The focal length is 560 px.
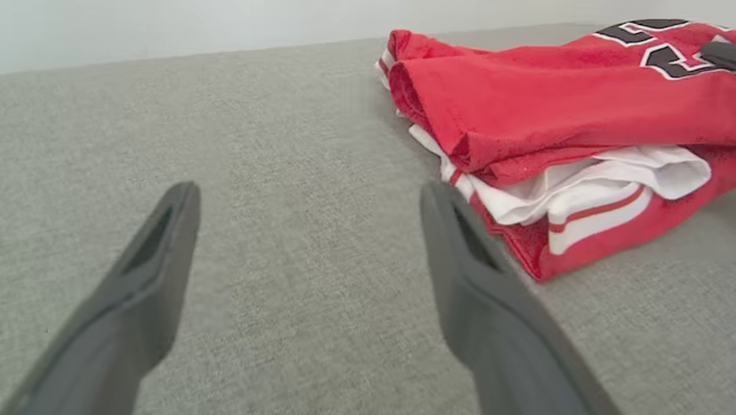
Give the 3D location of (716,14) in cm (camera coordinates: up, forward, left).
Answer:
(31.4, 92.8, -56.3)

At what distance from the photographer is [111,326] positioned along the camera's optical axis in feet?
0.234

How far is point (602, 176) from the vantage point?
0.254m

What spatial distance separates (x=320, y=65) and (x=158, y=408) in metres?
0.282

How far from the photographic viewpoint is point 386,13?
651 millimetres

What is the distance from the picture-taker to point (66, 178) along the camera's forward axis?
23.1cm

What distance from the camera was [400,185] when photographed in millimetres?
275

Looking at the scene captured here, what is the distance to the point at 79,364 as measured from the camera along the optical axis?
0.065 metres

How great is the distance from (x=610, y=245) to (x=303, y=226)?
0.135 m

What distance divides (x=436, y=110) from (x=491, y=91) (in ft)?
0.102

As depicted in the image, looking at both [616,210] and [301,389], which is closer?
[301,389]

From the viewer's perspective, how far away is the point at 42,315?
175 mm

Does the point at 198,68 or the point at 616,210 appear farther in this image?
the point at 198,68

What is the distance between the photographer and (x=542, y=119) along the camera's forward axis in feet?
0.903

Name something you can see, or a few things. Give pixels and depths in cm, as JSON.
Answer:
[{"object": "garment", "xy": [575, 113], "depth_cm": 27.5}]

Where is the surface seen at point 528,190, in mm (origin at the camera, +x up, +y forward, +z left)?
(8, 260, -70)

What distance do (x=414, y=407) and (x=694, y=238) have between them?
0.187 meters
